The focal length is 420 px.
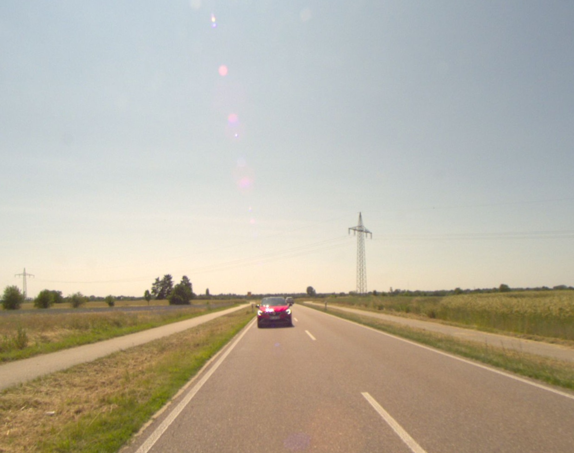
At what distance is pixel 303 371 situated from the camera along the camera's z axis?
8.91 metres

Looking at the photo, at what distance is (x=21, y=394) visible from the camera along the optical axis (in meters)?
7.69

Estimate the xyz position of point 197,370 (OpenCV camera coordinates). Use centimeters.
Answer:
(-206, 329, 911)

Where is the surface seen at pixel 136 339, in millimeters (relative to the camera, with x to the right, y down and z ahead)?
(-7158, 5342, 19010)

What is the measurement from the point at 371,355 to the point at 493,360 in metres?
2.95

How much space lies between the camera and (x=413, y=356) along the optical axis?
10.8m

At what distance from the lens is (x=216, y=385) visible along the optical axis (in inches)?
304

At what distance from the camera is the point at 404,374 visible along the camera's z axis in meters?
8.47

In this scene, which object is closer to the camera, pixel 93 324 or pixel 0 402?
pixel 0 402

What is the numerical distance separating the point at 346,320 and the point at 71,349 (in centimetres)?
1599

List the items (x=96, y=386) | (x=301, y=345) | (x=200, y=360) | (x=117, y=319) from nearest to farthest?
1. (x=96, y=386)
2. (x=200, y=360)
3. (x=301, y=345)
4. (x=117, y=319)

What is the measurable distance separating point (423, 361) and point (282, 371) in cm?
356

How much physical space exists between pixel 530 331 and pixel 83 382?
1757 centimetres

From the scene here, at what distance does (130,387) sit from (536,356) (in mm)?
11954

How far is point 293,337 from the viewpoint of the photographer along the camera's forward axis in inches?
646

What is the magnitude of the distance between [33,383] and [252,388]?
5316 mm

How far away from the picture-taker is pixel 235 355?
11.8 metres

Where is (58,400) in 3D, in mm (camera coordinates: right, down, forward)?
(-4388, 3279, 7396)

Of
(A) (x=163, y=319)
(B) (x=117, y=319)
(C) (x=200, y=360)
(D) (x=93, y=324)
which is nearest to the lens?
(C) (x=200, y=360)

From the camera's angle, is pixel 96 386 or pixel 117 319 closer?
pixel 96 386

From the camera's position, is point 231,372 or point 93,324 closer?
point 231,372

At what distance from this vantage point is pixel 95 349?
1565 centimetres

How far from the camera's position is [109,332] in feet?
66.0
